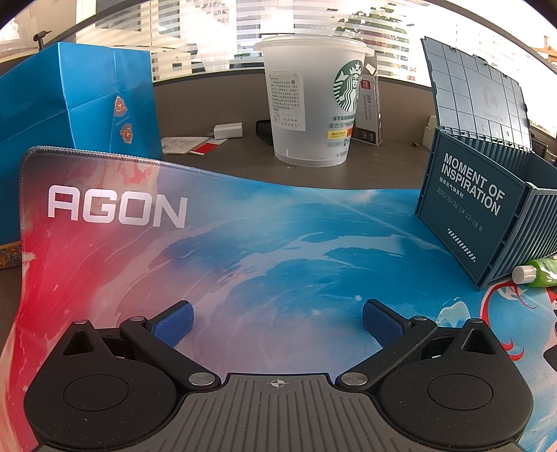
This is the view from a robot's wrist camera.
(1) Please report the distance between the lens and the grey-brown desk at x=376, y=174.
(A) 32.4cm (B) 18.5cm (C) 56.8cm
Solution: A
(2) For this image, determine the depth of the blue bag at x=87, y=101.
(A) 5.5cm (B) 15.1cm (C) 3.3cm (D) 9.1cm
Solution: B
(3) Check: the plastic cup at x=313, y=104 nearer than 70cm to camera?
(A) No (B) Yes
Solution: B
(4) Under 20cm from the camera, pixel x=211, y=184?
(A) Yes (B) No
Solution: B
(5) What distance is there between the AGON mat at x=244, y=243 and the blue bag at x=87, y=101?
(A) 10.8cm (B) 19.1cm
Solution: B
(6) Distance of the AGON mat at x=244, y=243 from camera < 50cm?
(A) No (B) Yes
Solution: B
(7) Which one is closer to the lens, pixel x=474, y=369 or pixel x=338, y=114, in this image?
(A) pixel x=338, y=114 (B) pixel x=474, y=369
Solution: B
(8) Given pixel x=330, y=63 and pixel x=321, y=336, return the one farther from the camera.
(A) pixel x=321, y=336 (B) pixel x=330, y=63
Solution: B
